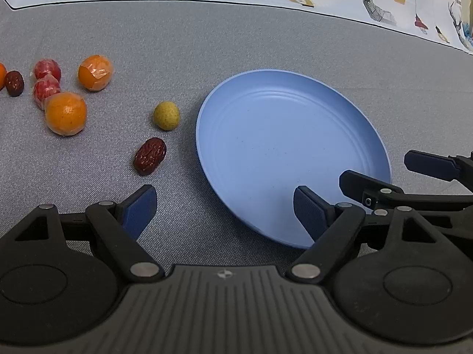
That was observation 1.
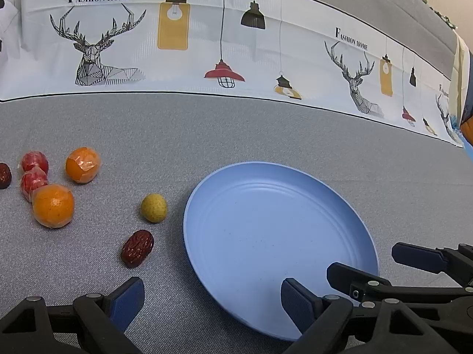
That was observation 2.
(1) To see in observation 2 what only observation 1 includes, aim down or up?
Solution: down
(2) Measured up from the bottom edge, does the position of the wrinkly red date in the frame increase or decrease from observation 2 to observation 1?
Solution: increase
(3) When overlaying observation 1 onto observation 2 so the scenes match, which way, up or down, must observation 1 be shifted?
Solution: down
